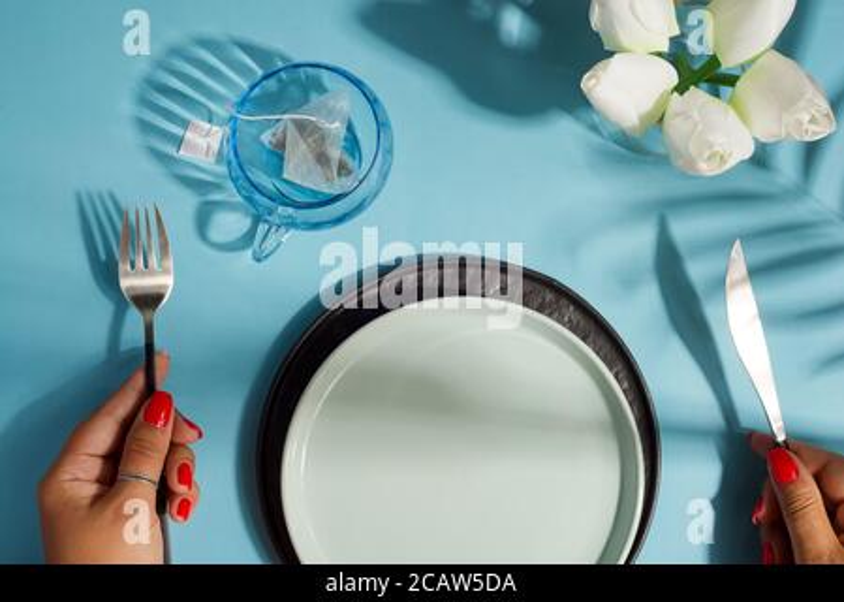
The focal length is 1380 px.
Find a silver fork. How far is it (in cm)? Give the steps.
Position in the image: (149, 298)
Edges: (145, 211), (168, 557)
Apparent size = sqrt((168 - 145)**2 + (557 - 211)**2) = 347 px
True size ~ 20.3 cm
Distance = focal length * true size / apparent size = 1380 * 20.3 / 347 = 80.7 cm
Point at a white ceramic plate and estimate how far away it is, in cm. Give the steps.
Position in the image: (463, 446)
Edges: (286, 446), (640, 446)
Apparent size = 640 - 286 = 354 px
True size ~ 21.1 cm
Distance = focal length * true size / apparent size = 1380 * 21.1 / 354 = 82.3 cm
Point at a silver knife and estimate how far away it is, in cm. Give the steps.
Position in the image: (752, 339)
Edges: (735, 241), (779, 444)
Apparent size = sqrt((779 - 735)**2 + (444 - 241)**2) = 208 px
True size ~ 12.6 cm
Distance = focal length * true size / apparent size = 1380 * 12.6 / 208 = 83.6 cm
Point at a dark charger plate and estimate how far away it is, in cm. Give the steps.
Position in the image: (442, 286)
Edges: (273, 380), (619, 339)
Apparent size = sqrt((619 - 273)**2 + (380 - 339)**2) = 348 px
True size ~ 20.8 cm
Distance = focal length * true size / apparent size = 1380 * 20.8 / 348 = 82.5 cm
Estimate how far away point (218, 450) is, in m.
0.824
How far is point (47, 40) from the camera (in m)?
0.812
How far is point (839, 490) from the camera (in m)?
0.828
